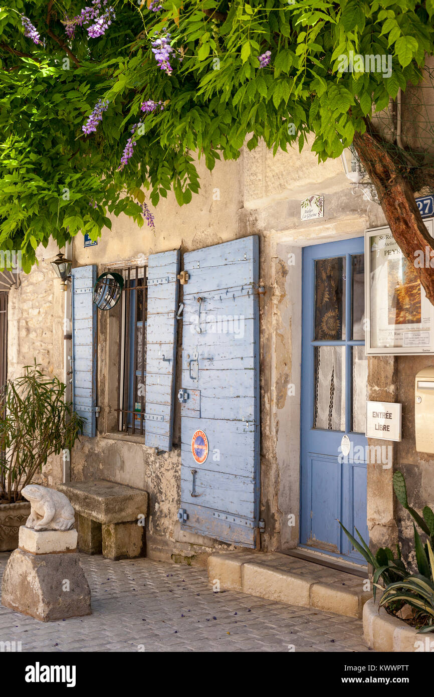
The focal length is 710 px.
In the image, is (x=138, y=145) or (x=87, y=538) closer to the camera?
(x=138, y=145)

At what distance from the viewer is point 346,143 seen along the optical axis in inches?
116

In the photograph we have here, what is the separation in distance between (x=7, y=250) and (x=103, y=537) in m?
2.84

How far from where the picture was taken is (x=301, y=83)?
2869 mm

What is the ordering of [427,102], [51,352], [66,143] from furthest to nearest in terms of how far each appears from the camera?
[51,352] > [66,143] > [427,102]

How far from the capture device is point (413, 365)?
423 centimetres

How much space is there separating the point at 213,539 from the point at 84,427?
235 centimetres

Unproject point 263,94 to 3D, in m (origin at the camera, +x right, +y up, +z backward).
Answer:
(0.19, 1.05, -2.93)

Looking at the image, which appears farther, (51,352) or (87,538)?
(51,352)

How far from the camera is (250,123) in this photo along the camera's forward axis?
11.5 feet

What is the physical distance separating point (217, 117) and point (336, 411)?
2435mm

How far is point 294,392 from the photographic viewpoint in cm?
545

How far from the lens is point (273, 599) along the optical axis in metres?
4.87

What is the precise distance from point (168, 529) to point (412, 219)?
13.3 ft

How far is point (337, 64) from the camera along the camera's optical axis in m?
2.75

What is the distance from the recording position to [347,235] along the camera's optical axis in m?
5.03

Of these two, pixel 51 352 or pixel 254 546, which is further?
pixel 51 352

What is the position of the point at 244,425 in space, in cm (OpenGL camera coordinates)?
(21, -60, -551)

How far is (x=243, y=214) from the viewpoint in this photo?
18.6 feet

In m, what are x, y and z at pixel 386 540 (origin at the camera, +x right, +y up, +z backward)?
(1.04, -1.17, -4.32)

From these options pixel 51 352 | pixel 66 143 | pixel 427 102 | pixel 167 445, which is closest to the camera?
pixel 427 102

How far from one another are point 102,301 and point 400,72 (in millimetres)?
4877

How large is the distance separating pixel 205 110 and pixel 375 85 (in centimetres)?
122
